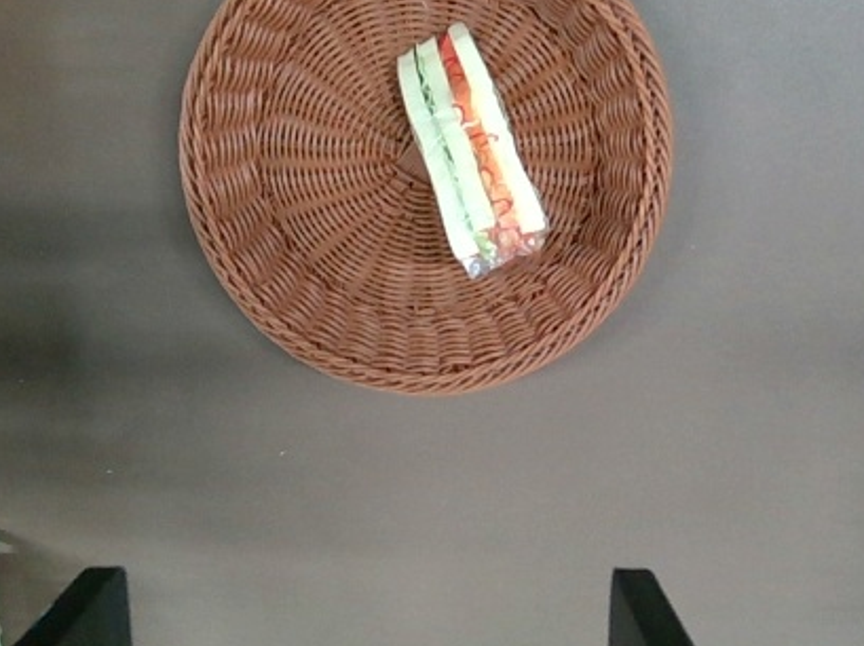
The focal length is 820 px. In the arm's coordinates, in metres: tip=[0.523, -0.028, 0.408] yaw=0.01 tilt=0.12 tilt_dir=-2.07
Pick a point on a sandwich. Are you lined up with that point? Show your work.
Sandwich: pixel (470, 153)
Where the gripper would land: (449, 238)
Gap right in the image ≈ 0.015 m
Gap up in the image ≈ 0.061 m
Image right, in the arm's axes = (cos(yaw), sin(yaw)) = (cos(0.01), sin(0.01)) = (1.000, 0.010)
Image up, in the arm's axes = (-sin(yaw), cos(yaw)) = (-0.010, 1.000)
Move = gap right × image right + gap up × image up = 0.015 × (1.000, 0.010) + 0.061 × (-0.010, 1.000) = (0.014, 0.061) m
New position = tip + move = (0.523, -0.028) + (0.014, 0.061) = (0.537, 0.033) m
Length of the move = √(0.014² + 0.061²) = 0.063 m
Lined up (within 0.02 m)? 0.063 ≥ 0.02, so no
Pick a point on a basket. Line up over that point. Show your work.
Basket: pixel (294, 153)
Where the gripper would land: (449, 238)
Gap right in the image ≈ -0.100 m
Gap up in the image ≈ 0.056 m
Image right, in the arm's axes = (cos(yaw), sin(yaw)) = (cos(0.01), sin(0.01)) = (1.000, 0.010)
Image up, in the arm's axes = (-sin(yaw), cos(yaw)) = (-0.010, 1.000)
Move = gap right × image right + gap up × image up = -0.100 × (1.000, 0.010) + 0.056 × (-0.010, 1.000) = (-0.101, 0.055) m
New position = tip + move = (0.523, -0.028) + (-0.101, 0.055) = (0.422, 0.027) m
Length of the move = √((-0.101)² + 0.055²) = 0.115 m
Lined up before moving (within 0.02 m)? 0.115 ≥ 0.02, so no
